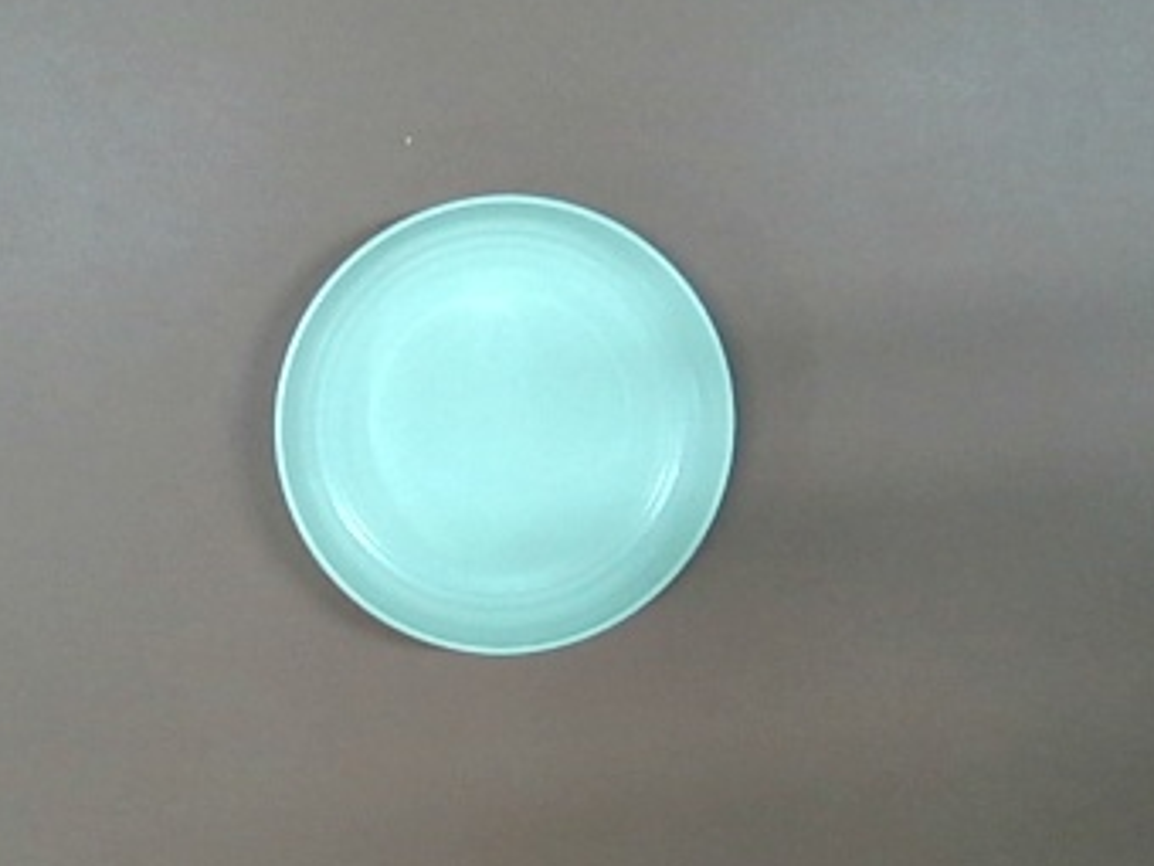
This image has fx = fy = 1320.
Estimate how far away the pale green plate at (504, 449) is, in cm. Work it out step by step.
Real size ≈ 18.1 cm
Edge pixels: (504, 198), (504, 653)
Size in pixels = 653 - 198 = 455 px
Distance = focal length · real size / size in pixels = 1320 · 18.1 / 455 = 52.5 cm
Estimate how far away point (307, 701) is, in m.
0.55
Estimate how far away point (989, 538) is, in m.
0.54
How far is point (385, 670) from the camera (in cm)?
55.1
